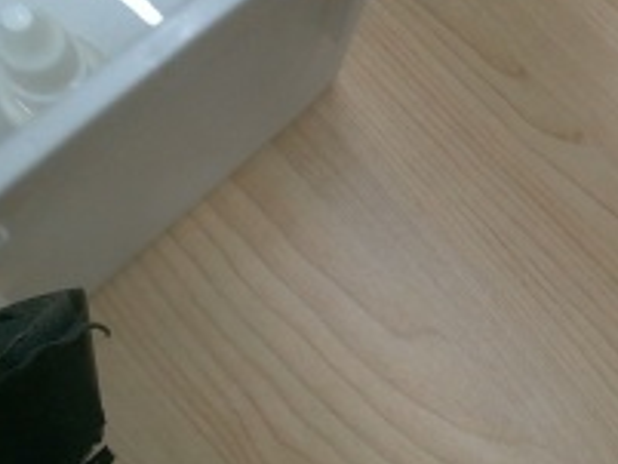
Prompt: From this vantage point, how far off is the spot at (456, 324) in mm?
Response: approximately 233 millimeters

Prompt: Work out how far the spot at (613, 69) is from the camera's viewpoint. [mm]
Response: approximately 261 millimeters

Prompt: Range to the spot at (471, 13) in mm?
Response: approximately 260 millimeters

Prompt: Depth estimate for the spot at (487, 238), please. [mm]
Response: approximately 241 millimeters

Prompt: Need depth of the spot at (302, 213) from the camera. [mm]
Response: approximately 237 millimeters

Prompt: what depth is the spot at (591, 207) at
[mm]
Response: approximately 247 millimeters

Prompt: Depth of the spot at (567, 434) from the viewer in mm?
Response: approximately 228 millimeters

